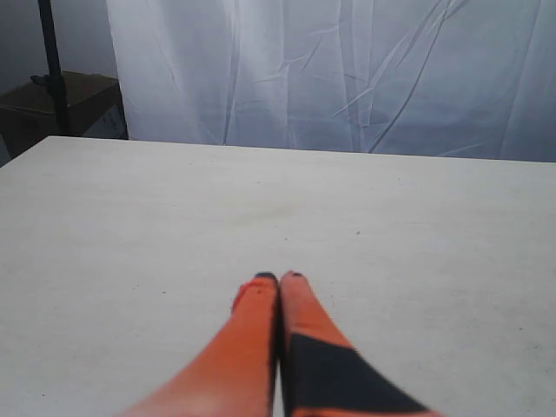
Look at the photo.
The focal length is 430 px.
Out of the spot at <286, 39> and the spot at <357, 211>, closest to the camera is the spot at <357, 211>.
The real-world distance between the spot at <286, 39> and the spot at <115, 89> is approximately 41.8 centimetres.
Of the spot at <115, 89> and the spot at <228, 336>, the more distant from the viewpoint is the spot at <115, 89>.
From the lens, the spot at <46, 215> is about 50.6 centimetres away.
